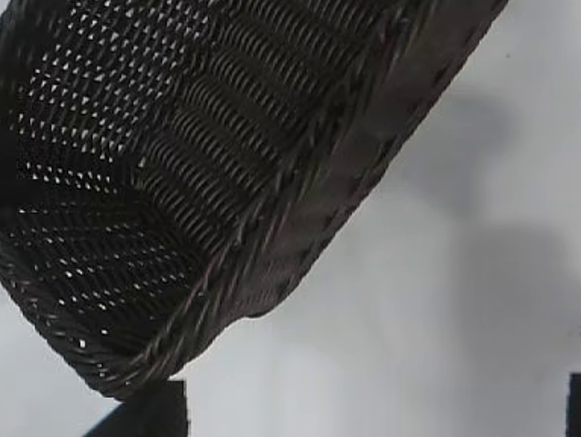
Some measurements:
Q1. Do you think the spot at <555, 163> or the spot at <217, 430> is closer to the camera?
A: the spot at <555, 163>
B: the spot at <217, 430>
A1. A: the spot at <555, 163>

Q2. Estimate the camera's range to the spot at <138, 161>.
A: 34.1 inches
B: 15.7 inches
A2. B: 15.7 inches

Q3. what is distance of the spot at <423, 140> to the camera
A: 13.9 inches
B: 25.0 inches
C: 45.3 inches
D: 7.7 inches
A3. A: 13.9 inches

Q4. Say how far the spot at <423, 140> is from the spot at <555, 163>.
A: 2.4 inches
B: 1.5 inches
C: 6.6 inches
D: 4.0 inches
A4. A: 2.4 inches

